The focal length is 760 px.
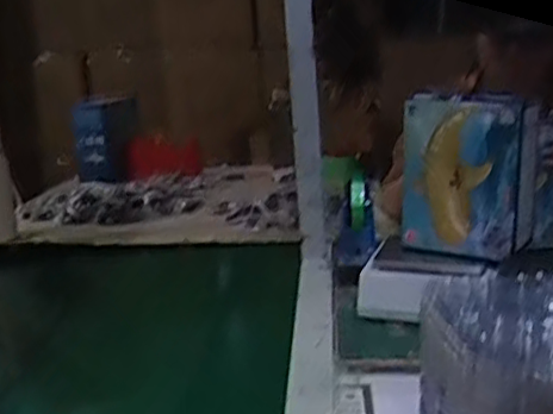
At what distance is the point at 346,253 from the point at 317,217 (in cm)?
7.9

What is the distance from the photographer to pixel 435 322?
540 mm

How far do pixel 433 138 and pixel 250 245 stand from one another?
1.640ft

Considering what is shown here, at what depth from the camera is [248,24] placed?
275.0 centimetres

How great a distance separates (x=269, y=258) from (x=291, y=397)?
57.5cm

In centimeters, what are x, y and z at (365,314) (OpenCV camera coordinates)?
(11.9, 14.4, 101.2)

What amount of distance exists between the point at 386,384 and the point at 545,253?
1.714 ft

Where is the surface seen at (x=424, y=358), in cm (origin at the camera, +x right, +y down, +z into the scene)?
(11.2, 11.5, 57.3)

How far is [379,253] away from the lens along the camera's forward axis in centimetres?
104.8

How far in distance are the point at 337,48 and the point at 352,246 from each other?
12.06 inches

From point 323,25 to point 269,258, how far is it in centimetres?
44.1

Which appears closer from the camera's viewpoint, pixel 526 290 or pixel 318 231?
pixel 526 290

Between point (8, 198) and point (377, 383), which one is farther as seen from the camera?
point (8, 198)

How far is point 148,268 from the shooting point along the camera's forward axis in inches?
57.91

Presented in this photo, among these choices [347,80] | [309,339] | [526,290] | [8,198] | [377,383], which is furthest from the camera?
[8,198]

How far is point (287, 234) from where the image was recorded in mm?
1292

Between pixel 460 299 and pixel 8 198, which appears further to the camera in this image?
pixel 8 198

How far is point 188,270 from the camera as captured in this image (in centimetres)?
145.6

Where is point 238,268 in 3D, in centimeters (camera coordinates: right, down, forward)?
(-7.1, 11.6, 142.4)

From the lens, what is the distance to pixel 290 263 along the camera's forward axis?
135.8cm

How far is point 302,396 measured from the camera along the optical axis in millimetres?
800

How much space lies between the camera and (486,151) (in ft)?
3.169

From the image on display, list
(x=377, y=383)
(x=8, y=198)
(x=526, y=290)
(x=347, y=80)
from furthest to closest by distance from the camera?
(x=8, y=198) → (x=347, y=80) → (x=377, y=383) → (x=526, y=290)
